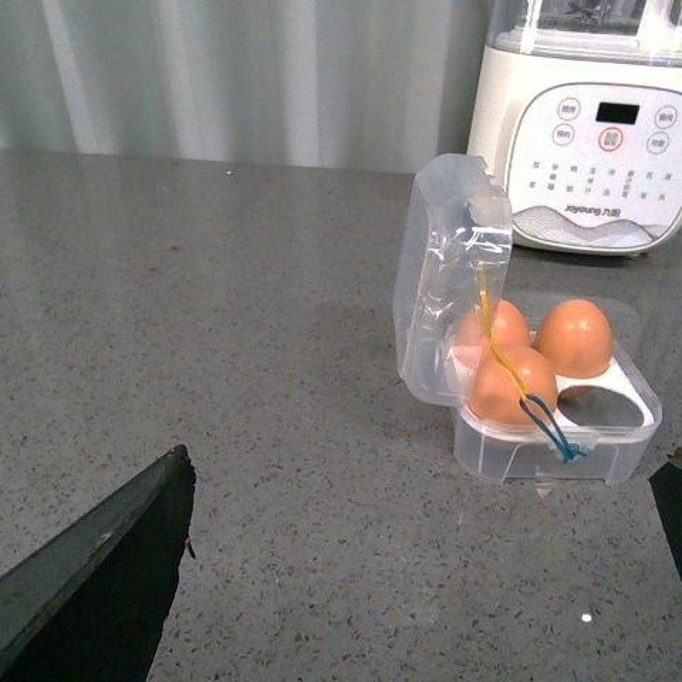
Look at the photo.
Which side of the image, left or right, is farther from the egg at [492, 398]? Left
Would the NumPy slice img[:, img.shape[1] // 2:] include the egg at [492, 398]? Yes
